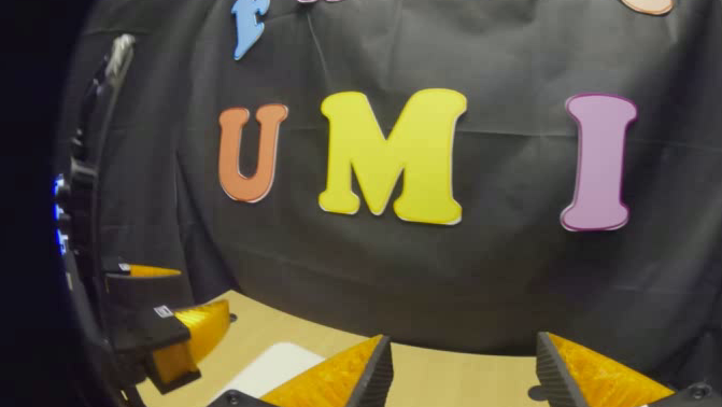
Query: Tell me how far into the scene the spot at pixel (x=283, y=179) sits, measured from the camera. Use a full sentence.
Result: The spot at pixel (x=283, y=179) is at a depth of 885 millimeters.
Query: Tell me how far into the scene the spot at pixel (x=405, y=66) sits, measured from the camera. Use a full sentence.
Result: The spot at pixel (x=405, y=66) is at a depth of 693 millimeters.
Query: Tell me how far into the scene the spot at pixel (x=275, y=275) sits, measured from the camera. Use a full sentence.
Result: The spot at pixel (x=275, y=275) is at a depth of 948 millimeters.
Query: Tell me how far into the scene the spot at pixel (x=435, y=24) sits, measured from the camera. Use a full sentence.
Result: The spot at pixel (x=435, y=24) is at a depth of 662 millimeters.
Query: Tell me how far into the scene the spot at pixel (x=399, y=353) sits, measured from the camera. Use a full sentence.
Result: The spot at pixel (x=399, y=353) is at a depth of 747 millimeters.
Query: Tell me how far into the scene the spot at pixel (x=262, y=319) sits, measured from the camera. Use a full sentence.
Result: The spot at pixel (x=262, y=319) is at a depth of 928 millimeters.
